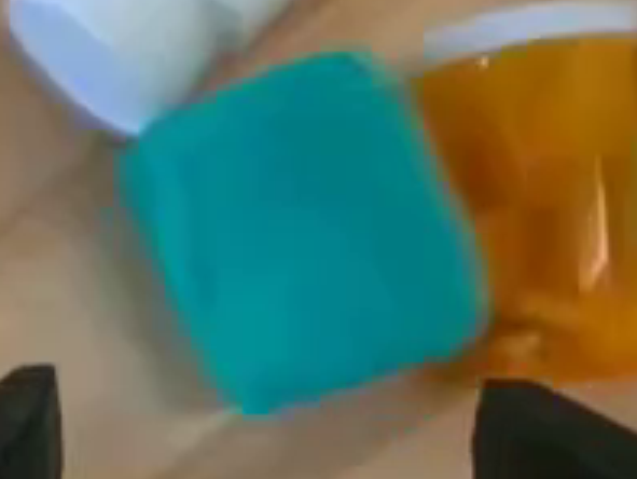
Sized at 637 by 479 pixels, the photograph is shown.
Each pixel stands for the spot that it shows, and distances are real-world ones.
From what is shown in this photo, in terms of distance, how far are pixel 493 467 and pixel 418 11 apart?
0.149 m

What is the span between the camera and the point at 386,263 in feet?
0.591

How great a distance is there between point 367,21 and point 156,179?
7.1 cm

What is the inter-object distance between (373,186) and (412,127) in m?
0.012

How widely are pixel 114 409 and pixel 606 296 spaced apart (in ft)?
0.312

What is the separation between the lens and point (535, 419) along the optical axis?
0.314 feet

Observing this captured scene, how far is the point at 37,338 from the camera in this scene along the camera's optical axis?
0.639ft

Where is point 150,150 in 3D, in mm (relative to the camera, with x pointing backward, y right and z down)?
(-183, -30, -16)

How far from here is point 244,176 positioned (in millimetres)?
181

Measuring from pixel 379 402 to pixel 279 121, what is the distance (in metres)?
0.066

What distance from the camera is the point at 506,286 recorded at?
0.205 m

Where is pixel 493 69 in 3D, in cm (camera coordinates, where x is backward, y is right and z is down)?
(-20.2, 3.2, -3.2)

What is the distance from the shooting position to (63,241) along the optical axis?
19.9 centimetres

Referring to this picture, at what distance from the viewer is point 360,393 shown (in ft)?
0.703

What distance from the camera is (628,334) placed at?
207 mm

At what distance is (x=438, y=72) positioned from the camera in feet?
0.678

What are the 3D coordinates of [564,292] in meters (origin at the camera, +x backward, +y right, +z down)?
(-0.204, 0.045, 0.010)
